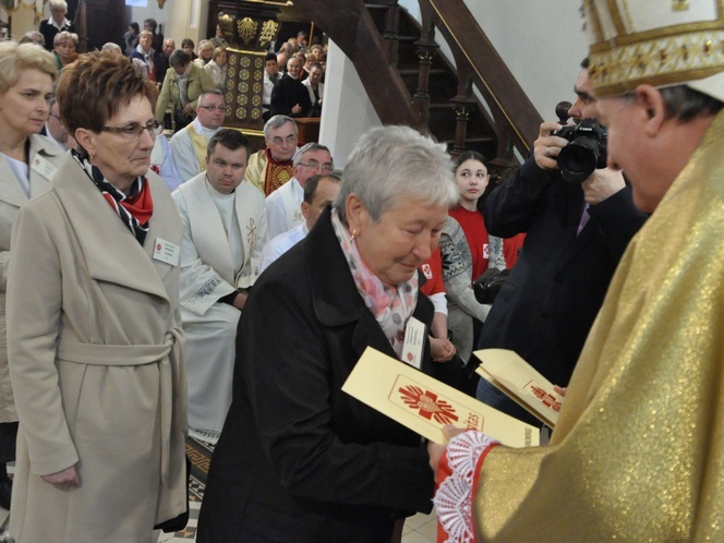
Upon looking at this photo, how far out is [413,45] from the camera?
26.9 ft

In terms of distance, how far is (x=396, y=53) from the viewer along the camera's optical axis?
745 centimetres

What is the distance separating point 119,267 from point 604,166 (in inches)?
56.1

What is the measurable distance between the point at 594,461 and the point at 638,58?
2.00 ft

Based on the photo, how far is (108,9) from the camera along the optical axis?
22997 millimetres

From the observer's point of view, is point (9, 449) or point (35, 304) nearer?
point (35, 304)

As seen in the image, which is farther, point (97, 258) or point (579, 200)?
point (579, 200)

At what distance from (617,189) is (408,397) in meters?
1.18

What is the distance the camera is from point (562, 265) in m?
2.73

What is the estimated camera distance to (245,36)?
10.4 meters

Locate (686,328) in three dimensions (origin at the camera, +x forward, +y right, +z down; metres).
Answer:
(1.12, 0.42, 0.07)

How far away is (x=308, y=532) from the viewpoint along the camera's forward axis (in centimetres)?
190

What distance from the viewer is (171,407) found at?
2.58 metres

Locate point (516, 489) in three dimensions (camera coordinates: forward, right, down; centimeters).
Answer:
(128, 23, 32)

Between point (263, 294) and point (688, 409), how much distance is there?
3.21 feet

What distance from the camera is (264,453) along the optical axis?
1917mm

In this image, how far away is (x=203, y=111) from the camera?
697 centimetres

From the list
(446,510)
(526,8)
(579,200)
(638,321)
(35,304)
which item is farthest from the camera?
(526,8)

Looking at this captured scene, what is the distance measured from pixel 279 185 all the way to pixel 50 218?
4.42 meters

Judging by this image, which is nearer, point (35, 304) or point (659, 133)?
point (659, 133)

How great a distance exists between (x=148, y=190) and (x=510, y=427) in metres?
1.43

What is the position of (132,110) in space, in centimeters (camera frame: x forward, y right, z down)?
(251, -67, -47)

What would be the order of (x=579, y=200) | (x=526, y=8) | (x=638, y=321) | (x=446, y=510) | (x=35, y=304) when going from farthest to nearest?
1. (x=526, y=8)
2. (x=579, y=200)
3. (x=35, y=304)
4. (x=446, y=510)
5. (x=638, y=321)
